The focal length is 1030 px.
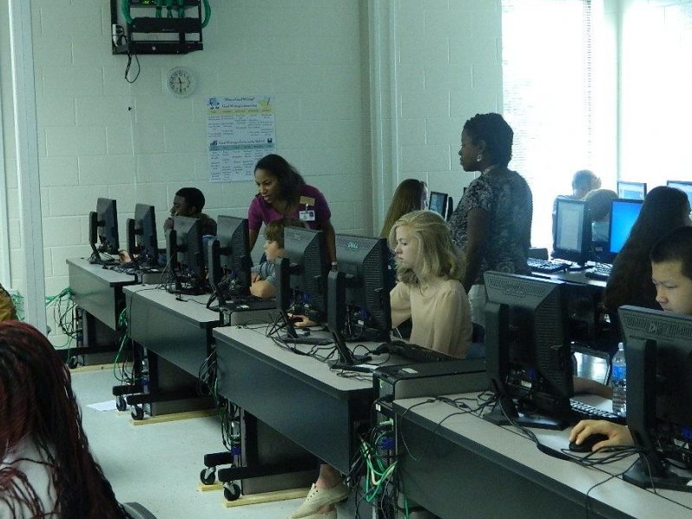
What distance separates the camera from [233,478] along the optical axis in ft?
13.8

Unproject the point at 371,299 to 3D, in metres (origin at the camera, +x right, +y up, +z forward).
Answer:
(0.09, -0.14, 3.51)

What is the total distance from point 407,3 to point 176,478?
4503 millimetres

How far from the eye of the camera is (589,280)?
5.91 m

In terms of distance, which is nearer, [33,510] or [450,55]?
[33,510]

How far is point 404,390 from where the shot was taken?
2993 millimetres

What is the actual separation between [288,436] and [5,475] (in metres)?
2.19

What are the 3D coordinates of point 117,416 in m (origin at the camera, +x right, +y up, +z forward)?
(-1.26, -0.86, 5.67)

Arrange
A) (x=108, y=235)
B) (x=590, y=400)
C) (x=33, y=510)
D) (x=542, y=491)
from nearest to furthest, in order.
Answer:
(x=33, y=510), (x=542, y=491), (x=590, y=400), (x=108, y=235)

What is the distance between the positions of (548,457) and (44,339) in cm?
123

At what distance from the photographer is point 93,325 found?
7.06 m

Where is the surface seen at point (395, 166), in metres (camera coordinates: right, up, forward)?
(0.38, 0.71, 7.81)

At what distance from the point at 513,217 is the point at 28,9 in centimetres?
231

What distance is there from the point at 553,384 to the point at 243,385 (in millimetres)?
1791

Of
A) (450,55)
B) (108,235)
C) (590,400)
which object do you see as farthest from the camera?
(450,55)

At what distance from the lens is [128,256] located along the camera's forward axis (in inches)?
272

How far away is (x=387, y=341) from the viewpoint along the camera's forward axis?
361cm

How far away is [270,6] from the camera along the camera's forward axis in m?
7.57

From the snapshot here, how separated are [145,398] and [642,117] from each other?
4.71 meters

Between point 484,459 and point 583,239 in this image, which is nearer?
point 484,459

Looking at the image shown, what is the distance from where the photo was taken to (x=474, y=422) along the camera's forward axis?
108 inches

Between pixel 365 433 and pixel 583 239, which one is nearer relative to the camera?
pixel 365 433

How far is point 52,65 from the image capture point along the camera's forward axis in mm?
7019
